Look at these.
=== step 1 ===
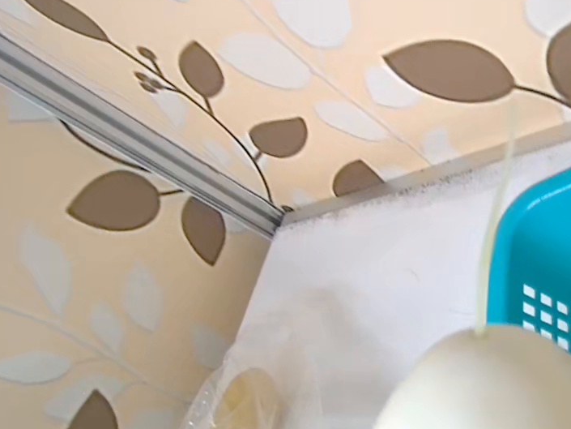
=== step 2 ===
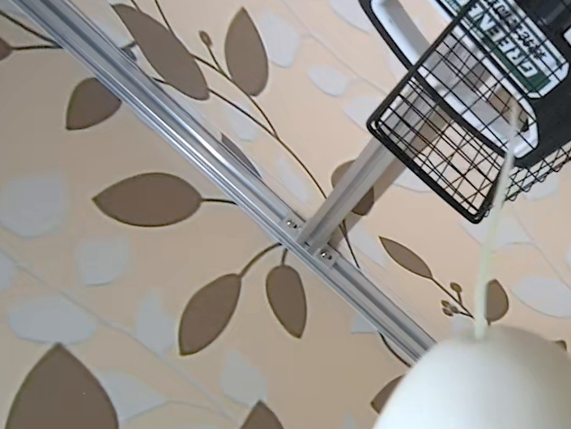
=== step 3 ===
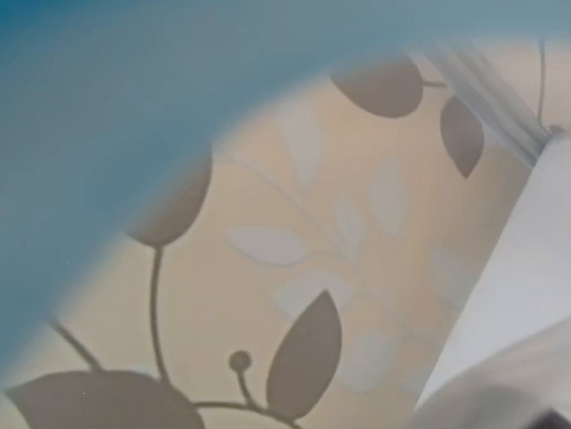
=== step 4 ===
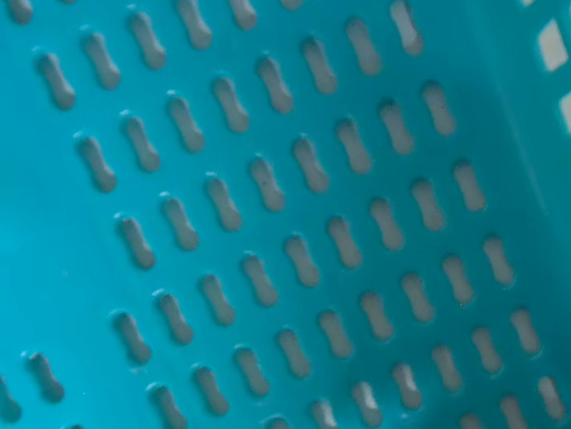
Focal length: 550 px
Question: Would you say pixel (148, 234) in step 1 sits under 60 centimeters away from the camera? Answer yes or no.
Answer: No

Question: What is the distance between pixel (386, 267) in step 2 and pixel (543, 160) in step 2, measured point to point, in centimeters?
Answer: Straight line: 48.1 centimeters.

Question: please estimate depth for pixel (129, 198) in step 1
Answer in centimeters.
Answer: Pixel (129, 198) in step 1 sits about 80.3 centimeters away.

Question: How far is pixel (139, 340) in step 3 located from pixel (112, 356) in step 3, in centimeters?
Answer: roughly 2.0 centimeters

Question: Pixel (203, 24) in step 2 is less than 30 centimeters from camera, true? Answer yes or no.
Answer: No

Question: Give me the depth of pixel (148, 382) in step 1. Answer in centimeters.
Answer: Depth: 77.1 centimeters.

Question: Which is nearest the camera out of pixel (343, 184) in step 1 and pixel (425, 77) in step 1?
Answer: Should be pixel (425, 77) in step 1.

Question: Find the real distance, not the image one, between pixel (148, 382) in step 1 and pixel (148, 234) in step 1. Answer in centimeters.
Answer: Approximately 17.4 centimeters.

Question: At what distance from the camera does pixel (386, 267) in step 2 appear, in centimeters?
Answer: Around 75.8 centimeters.

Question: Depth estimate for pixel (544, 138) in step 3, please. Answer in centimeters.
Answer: Approximately 58.2 centimeters.

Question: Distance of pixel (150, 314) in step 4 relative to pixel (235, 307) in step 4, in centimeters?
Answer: Somewhere around 1.7 centimeters.

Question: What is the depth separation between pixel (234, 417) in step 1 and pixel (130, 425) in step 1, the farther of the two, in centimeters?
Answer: It's 11.0 centimeters farther away.

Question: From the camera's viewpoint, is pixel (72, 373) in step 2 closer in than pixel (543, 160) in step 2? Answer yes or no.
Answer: No

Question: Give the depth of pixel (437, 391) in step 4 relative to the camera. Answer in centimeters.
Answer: About 11.0 centimeters from the camera.

